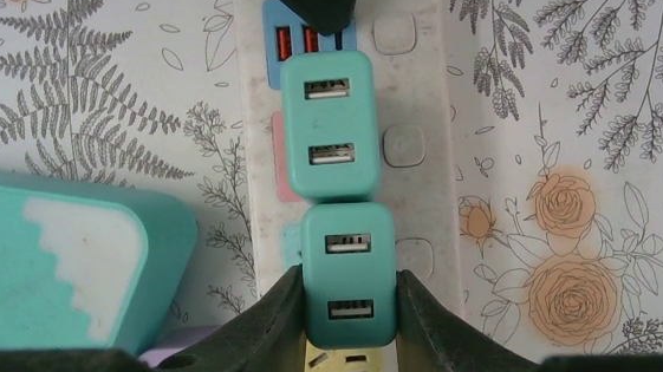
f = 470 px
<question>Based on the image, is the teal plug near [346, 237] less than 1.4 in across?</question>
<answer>Yes.</answer>
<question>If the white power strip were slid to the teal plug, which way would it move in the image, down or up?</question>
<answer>down</answer>
